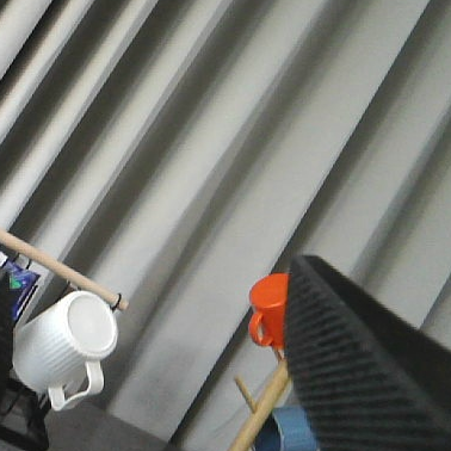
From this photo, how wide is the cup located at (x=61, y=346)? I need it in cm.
11.7 centimeters
